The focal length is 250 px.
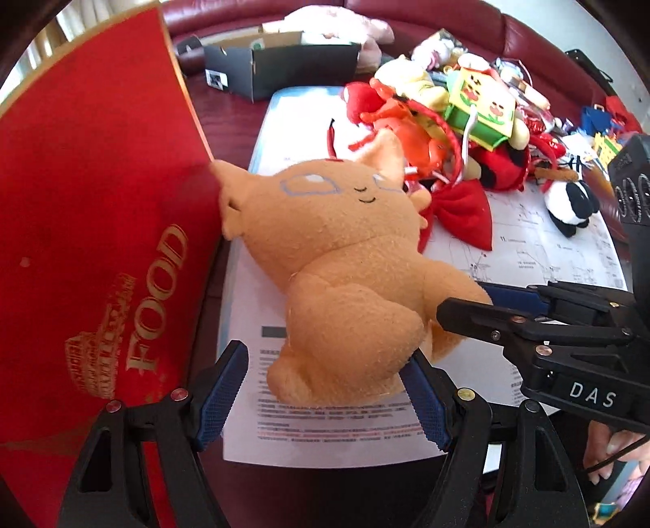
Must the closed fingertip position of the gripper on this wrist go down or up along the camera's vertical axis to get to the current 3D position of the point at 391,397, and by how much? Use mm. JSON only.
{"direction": "down", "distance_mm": 62}

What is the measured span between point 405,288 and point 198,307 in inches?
7.46

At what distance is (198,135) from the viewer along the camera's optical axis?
0.17m

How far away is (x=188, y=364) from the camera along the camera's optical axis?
0.20 m

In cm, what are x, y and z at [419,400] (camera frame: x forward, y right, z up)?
(8.4, 3.7, -4.8)

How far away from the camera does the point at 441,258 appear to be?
23.4cm

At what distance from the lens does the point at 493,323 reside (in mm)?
95

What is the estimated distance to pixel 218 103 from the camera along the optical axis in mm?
402

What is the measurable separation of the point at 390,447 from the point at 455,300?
132 millimetres

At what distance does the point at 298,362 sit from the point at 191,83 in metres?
0.84

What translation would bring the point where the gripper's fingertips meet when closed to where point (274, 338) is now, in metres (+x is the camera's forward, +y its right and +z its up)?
(0.070, -0.040, -0.016)

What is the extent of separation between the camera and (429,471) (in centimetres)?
15.0

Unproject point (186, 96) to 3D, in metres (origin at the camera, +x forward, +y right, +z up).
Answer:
(0.135, -0.106, 0.141)

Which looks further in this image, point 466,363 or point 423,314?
point 466,363

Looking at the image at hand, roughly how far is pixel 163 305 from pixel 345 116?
1.214ft

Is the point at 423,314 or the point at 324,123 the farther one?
the point at 324,123

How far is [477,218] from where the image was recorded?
0.741 feet

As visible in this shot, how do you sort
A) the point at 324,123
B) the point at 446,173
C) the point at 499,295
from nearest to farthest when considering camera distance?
the point at 499,295
the point at 446,173
the point at 324,123

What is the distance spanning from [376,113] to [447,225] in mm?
139

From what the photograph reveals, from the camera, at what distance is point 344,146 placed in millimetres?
306

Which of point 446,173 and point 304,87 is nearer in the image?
point 446,173

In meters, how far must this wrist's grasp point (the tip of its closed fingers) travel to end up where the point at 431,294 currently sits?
0.07

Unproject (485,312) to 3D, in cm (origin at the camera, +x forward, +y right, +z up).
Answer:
(10.3, 7.9, -1.7)

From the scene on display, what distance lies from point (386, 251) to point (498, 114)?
9.54 inches

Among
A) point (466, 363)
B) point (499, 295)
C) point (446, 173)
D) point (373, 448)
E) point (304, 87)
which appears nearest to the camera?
point (499, 295)

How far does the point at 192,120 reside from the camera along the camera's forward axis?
6.08 inches

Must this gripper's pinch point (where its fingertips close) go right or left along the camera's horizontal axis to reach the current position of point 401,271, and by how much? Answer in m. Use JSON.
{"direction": "right", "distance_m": 0.043}
